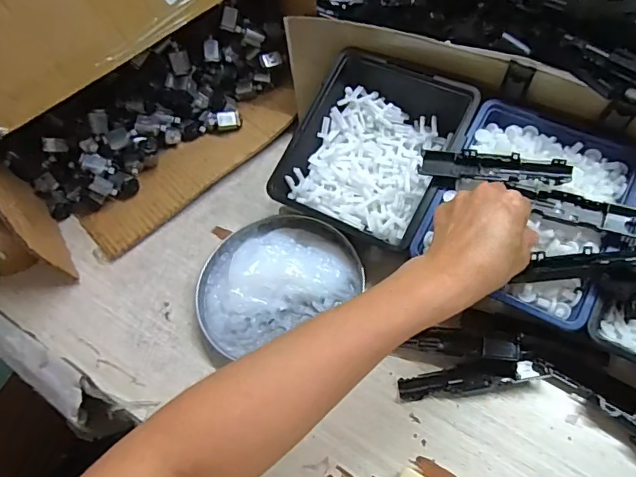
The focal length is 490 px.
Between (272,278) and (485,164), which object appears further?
(272,278)

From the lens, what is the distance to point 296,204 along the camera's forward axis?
1.519ft

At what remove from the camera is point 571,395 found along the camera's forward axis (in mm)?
370

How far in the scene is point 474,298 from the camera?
301mm

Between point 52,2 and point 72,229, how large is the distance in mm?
209

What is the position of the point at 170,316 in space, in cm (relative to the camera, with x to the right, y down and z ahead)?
(-13.0, 7.0, 45.3)

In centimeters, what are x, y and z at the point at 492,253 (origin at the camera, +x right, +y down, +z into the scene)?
(11.2, 1.0, 30.3)

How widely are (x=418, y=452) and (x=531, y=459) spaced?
85mm

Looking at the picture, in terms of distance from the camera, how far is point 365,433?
1.241ft

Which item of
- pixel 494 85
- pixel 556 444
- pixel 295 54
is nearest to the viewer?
pixel 556 444

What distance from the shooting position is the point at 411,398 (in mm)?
383

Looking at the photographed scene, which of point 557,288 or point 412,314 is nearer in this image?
point 412,314

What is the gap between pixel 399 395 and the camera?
38.6cm

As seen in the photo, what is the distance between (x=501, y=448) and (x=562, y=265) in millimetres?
146

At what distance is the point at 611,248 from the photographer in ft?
1.15

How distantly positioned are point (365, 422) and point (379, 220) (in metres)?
0.17

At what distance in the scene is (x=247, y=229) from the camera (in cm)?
47.0

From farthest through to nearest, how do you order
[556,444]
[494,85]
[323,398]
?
[494,85], [556,444], [323,398]

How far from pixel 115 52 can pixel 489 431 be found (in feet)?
1.43

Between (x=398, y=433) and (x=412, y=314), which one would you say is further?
(x=398, y=433)

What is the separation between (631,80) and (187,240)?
40.4cm

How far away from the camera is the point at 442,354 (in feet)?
1.27

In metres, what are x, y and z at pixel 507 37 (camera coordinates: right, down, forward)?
(0.158, -0.168, 0.393)
